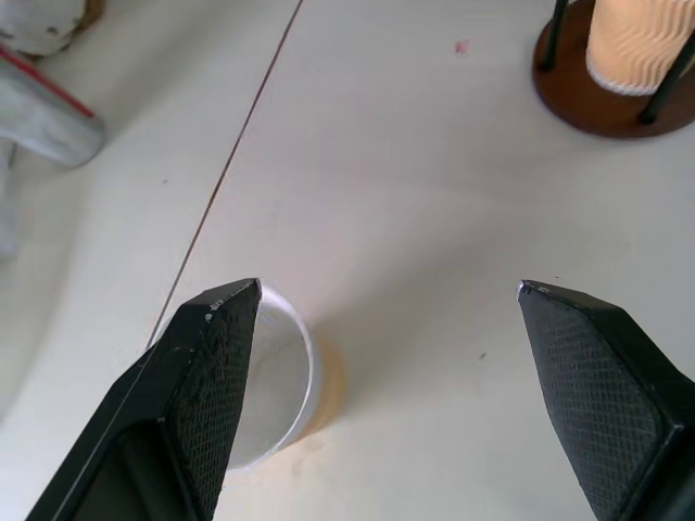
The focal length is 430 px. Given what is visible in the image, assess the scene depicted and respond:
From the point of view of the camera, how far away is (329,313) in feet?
0.81

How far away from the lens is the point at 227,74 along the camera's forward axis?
0.32 meters

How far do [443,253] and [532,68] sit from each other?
0.13 m

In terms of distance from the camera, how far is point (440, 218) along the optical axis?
0.25 m

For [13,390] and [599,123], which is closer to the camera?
[599,123]

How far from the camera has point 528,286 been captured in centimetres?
10.0

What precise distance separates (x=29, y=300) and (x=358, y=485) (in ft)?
0.87

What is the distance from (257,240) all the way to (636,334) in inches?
9.17

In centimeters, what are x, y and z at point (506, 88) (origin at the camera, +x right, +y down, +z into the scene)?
(9.9, -10.8, 26.4)

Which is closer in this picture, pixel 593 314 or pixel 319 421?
pixel 593 314

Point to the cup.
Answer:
(283, 373)

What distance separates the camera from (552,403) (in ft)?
0.28

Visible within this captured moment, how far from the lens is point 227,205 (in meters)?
0.29

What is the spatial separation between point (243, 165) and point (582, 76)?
218 millimetres

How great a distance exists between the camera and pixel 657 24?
18.9 cm

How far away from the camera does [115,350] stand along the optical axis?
276 mm

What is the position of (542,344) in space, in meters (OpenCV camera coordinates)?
(0.042, 0.018, 0.091)
